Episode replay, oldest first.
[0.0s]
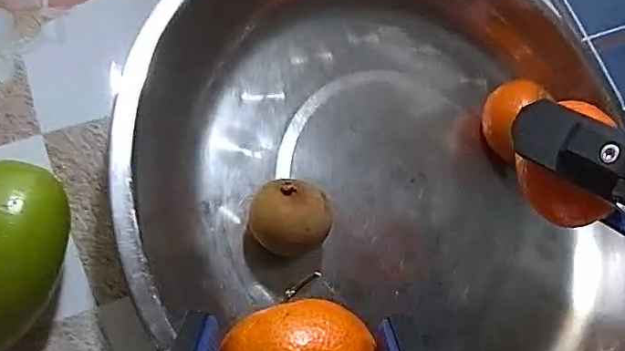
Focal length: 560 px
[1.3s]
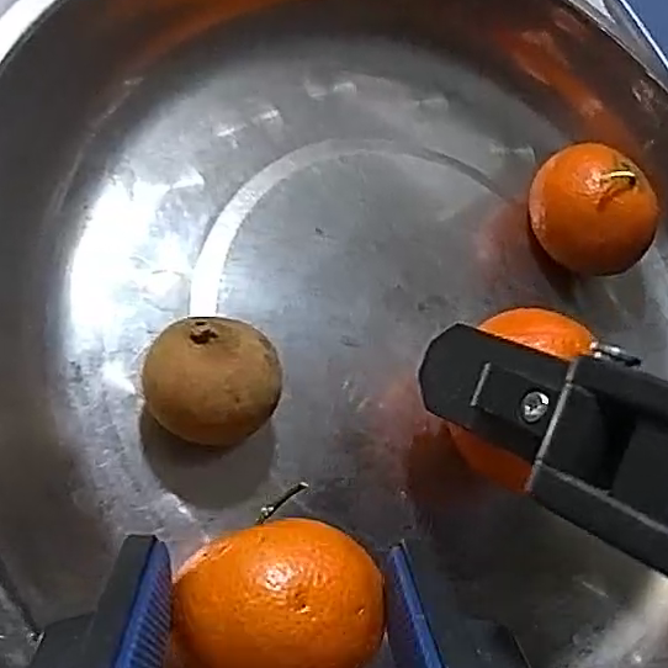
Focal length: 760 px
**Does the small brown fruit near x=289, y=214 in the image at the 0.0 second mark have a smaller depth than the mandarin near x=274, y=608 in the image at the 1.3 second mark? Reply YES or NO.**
NO

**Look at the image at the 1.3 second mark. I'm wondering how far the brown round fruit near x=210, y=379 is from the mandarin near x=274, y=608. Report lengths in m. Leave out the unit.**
0.046

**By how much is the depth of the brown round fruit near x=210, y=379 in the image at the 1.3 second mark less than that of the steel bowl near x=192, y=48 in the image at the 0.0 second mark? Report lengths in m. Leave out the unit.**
0.047

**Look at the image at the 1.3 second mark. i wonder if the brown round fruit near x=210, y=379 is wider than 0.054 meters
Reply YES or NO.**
NO

